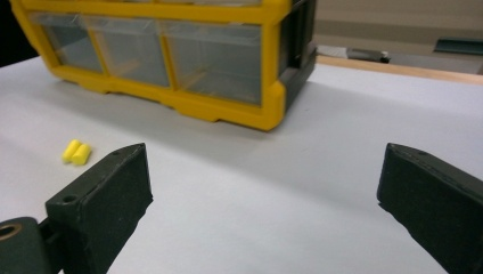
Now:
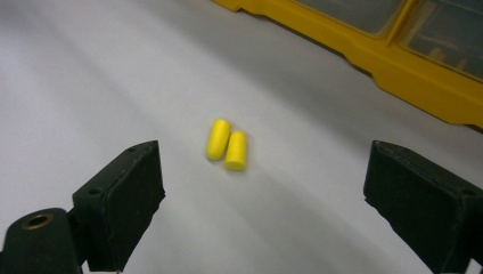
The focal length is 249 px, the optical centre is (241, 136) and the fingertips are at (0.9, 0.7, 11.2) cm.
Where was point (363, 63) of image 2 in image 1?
[168, 102]
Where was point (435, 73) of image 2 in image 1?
[199, 98]
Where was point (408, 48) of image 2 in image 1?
[186, 90]
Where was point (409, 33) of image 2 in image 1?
[186, 84]
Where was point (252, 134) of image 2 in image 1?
[97, 146]
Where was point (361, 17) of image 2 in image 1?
[158, 80]
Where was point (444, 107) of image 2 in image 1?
[207, 114]
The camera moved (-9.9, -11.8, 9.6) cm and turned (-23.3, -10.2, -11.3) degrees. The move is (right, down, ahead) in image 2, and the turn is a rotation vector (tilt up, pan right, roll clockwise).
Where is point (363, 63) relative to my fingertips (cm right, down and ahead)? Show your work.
Match in image 1: (168, 102)
Lens distortion: small
Without the rotation = (168, 102) rotated by (23.3, 10.2, 11.3) degrees = (227, -22)
Parallax in x = 227 − 363 = -136 px
Pixels from centre = 227 − 241 = -14 px
Depth = (focal length × move right − pixels from centre × move ahead) / parallax = (249 × (-9.9) − (-14) × 9.6) / (-136) = (-2465.1 − (-134.4)) / (-136) = -2330.7 / (-136) = 17.1 cm
Right of the camera ≈ 8.6 cm
Down from the camera ≈ -5.1 cm
Offset = (right, down, depth) − fingertips = (8.6, -5.1, 17.1) − (0.9, 0.7, 11.2) = (7.7, -5.8, 5.9) cm
Between the fingers? no
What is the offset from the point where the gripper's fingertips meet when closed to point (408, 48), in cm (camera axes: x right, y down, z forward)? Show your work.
Match in image 1: (186, 90)
Lens distortion: small
Without the rotation = (186, 90) rotated by (23.3, 10.2, 11.3) degrees = (248, -35)
Parallax in x = 248 − 408 = -160 px
Pixels from centre = 248 − 241 = 7 px
Depth = (focal length × move right − pixels from centre × move ahead) / parallax = (249 × (-9.9) − 7 × 9.6) / (-160) = (-2465.1 − 67.2) / (-160) = -2532.3 / (-160) = 15.8 cm
Right of the camera ≈ 10.7 cm
Down from the camera ≈ -5.7 cm
Offset = (right, down, depth) − fingertips = (10.7, -5.7, 15.8) − (0.9, 0.7, 11.2) = (9.8, -6.4, 4.6) cm
Between the fingers? no
